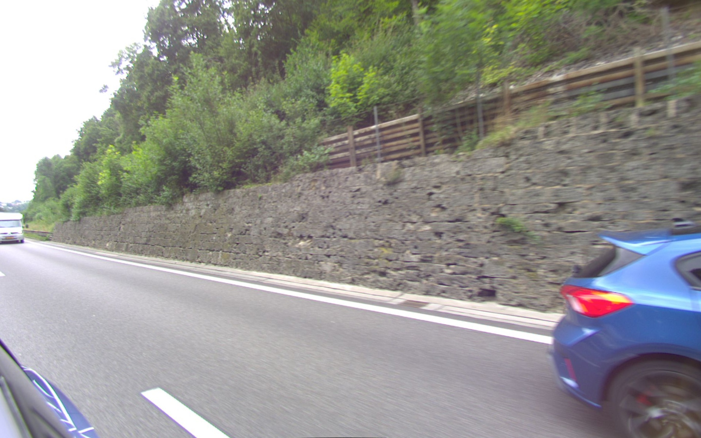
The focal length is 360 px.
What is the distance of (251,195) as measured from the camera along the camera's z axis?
11.7 meters

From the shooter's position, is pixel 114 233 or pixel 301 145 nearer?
pixel 301 145

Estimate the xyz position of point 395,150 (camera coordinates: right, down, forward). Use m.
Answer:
(1.27, -1.66, 9.21)

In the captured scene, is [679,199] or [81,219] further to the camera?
[81,219]

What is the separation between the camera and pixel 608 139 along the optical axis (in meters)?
5.50

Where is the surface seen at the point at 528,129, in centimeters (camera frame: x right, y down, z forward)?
(319, -149, 636)

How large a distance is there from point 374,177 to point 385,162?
414 millimetres

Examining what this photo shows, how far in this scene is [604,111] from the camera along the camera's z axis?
5.65 m

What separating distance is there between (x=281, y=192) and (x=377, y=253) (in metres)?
4.11

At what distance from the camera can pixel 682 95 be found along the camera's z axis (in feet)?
16.7

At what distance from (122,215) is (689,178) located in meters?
22.9

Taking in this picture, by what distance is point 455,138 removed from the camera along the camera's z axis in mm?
8185

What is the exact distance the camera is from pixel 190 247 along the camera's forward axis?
1366 cm

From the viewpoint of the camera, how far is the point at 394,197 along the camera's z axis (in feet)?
26.0

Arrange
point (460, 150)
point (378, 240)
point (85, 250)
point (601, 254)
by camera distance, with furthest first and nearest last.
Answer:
point (85, 250)
point (378, 240)
point (460, 150)
point (601, 254)

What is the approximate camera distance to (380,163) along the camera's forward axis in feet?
31.5

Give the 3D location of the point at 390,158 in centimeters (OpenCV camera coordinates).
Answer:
(116, -147, 938)

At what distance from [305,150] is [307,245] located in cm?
323

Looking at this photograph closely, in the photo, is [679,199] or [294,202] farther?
[294,202]

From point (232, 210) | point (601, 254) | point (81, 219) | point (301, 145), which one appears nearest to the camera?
point (601, 254)

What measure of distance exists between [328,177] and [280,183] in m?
2.10

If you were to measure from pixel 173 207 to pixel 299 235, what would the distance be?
8.59m

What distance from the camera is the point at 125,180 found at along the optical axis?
837 inches
